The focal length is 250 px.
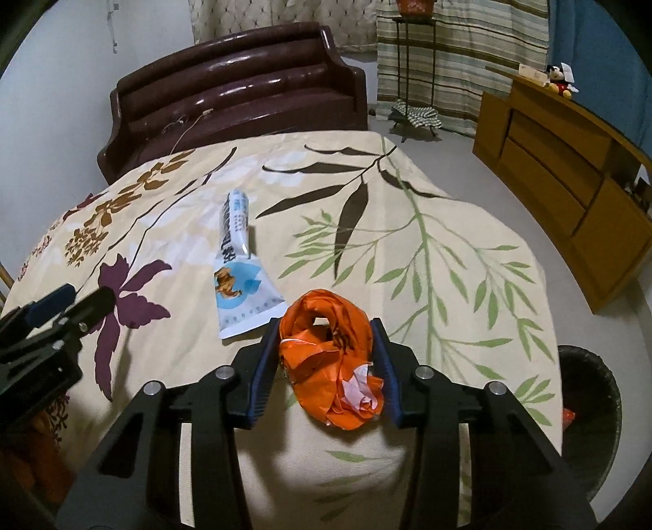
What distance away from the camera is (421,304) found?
13.6cm

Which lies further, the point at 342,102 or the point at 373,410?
the point at 342,102

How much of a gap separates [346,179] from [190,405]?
0.238 m

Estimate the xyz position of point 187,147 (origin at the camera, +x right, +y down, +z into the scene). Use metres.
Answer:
(-0.835, -0.697, 1.234)

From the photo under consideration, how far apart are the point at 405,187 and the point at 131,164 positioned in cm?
169.2

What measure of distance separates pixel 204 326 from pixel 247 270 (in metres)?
0.046

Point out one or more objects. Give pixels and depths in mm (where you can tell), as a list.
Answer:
- crumpled orange bag (330,359): 89 mm
- dark bin (591,412)
- bed cover (428,245): 164 mm

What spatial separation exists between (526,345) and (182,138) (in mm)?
1729

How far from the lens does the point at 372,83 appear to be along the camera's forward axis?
1809 millimetres

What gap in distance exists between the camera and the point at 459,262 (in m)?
0.151

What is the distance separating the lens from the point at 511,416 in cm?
4.8

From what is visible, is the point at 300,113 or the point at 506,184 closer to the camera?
the point at 506,184

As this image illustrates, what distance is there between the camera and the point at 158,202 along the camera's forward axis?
24.5 cm

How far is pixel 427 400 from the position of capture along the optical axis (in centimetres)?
6.2

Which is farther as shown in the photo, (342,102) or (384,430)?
(342,102)

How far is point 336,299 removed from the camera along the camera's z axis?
104 mm

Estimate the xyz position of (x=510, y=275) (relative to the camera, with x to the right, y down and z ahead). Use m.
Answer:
(0.126, 0.008, 0.138)

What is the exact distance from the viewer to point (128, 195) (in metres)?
0.296
